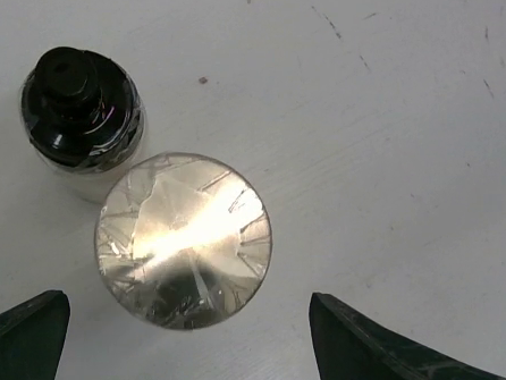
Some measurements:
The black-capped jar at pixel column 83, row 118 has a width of 0.058 m.
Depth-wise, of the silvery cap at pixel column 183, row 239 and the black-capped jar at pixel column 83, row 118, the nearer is the silvery cap.
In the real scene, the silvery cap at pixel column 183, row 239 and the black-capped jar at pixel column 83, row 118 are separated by 0.081 m, point to point.
